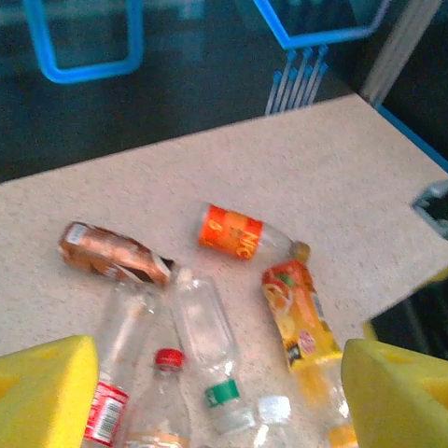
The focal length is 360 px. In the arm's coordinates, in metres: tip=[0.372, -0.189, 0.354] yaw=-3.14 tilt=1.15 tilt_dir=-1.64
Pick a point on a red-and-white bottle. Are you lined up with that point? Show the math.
Red-and-white bottle: at (130, 315)
Spot straight below the gripper: below the image
Error right in the image ≈ -0.052 m
Error up in the image ≈ 0.136 m
Image right, in the arm's axes = (cos(yaw), sin(yaw)) = (cos(-3.14), sin(-3.14)) = (-1.000, -0.002)
Image up, in the arm's axes = (-sin(yaw), cos(yaw)) = (0.002, -1.000)
Move = error right × image right + error up × image up = -0.052 × (-1.000, -0.002) + 0.136 × (0.002, -1.000) = (0.052, -0.136) m
Target = tip + move = (0.372, -0.189) + (0.052, -0.136) = (0.424, -0.325) m
Length of the move = √(0.052² + (-0.136)²) = 0.146 m
Lined up (within 0.02 m)? 0.146 ≥ 0.02, so no
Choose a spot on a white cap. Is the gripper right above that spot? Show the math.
White cap: at (274, 406)
Spot straight below the gripper: below the image
Error right in the image ≈ 0.105 m
Error up in the image ≈ 0.053 m
Image right, in the arm's axes = (cos(yaw), sin(yaw)) = (cos(-3.14), sin(-3.14)) = (-1.000, -0.002)
Image up, in the arm's axes = (-sin(yaw), cos(yaw)) = (0.002, -1.000)
Move = error right × image right + error up × image up = 0.105 × (-1.000, -0.002) + 0.053 × (0.002, -1.000) = (-0.105, -0.053) m
Target = tip + move = (0.372, -0.189) + (-0.105, -0.053) = (0.267, -0.242) m
Length of the move = √((-0.105)² + (-0.053)²) = 0.118 m
Lined up (within 0.02 m)? 0.118 ≥ 0.02, so no
